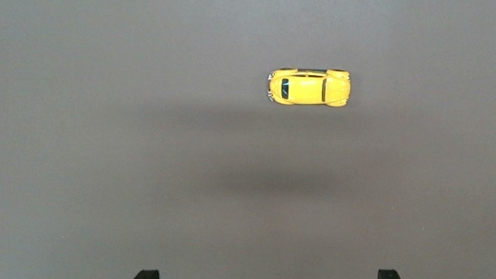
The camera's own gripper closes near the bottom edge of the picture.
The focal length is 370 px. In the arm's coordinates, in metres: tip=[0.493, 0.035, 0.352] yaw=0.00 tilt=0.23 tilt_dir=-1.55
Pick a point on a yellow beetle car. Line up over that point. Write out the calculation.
Yellow beetle car: pixel (291, 87)
Where the gripper would land: (283, 102)
Offset right in the picture ~ 0.012 m
Offset up in the picture ~ 0.022 m
Picture right, in the arm's axes = (cos(yaw), sin(yaw)) = (cos(0.00), sin(0.00)) = (1.000, 0.000)
Picture up, in the arm's axes = (-sin(yaw), cos(yaw)) = (0.000, 1.000)
Move = offset right * picture right + offset up * picture up = 0.012 * (1.000, 0.000) + 0.022 * (0.000, 1.000) = (0.012, 0.022) m
Goal = tip + move = (0.493, 0.035) + (0.012, 0.022) = (0.505, 0.057) m
Distance to move = sqrt(0.012**2 + 0.022**2) = 0.025 m
Already lined up (within 0.02 m)? 0.025 >= 0.02, so no
